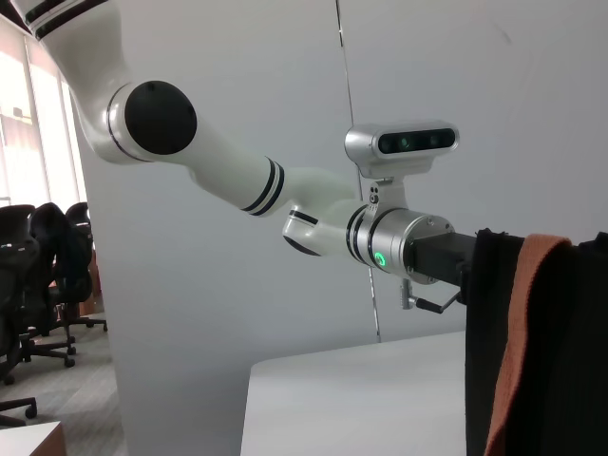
What is the Euclidean distance between the surface at column 137, row 24 and the surface at column 307, row 100 (mm)? Answer: 256 mm
Measure the surface at column 253, row 85 to the surface at column 132, row 256, straight line. Measure in mm. Answer: 301 mm
Find how much deeper the surface at column 307, row 100 is than the surface at column 105, row 82 in this image. Measure in mm. Answer: 430 mm
For this image, determine the depth of the surface at column 349, row 395. Measure in mm. Answer: 655 mm
How far away does the surface at column 137, row 24 sit from the point where this was shot (mm)? Answer: 805 mm
The surface at column 253, row 85 is how far from the camera (mm)? Answer: 823 mm
between the surface at column 132, row 256 and the surface at column 39, row 316 which is further from camera Answer: the surface at column 39, row 316
